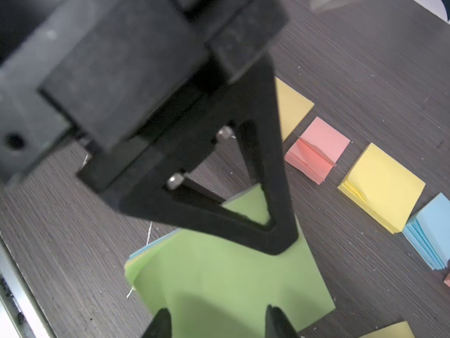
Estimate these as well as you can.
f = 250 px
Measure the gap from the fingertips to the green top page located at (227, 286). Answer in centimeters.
1.8
